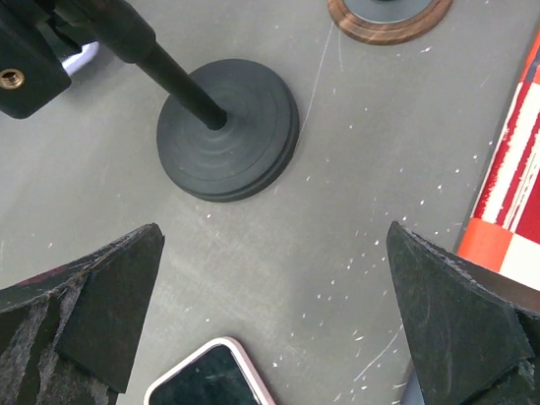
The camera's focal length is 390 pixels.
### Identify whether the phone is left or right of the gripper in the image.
left

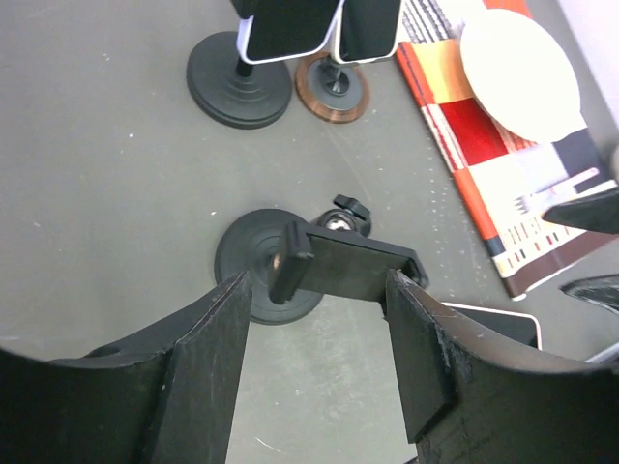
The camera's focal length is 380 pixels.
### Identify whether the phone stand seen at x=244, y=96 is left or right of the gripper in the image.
left

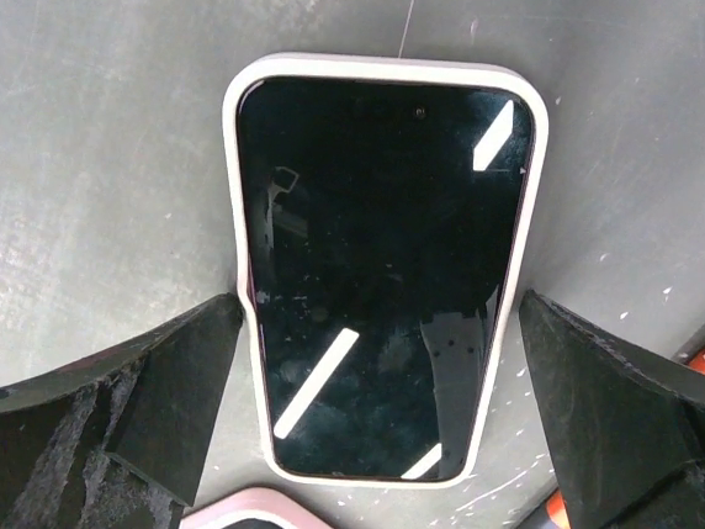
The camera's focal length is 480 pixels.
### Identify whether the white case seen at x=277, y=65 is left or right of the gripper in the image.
left

